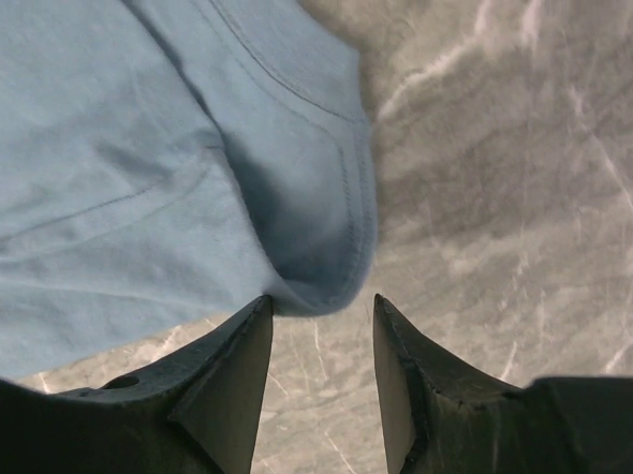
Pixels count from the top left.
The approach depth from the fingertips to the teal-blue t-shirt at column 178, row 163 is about 4.1 centimeters.
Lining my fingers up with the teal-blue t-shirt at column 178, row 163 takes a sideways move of 5.2 centimeters left.
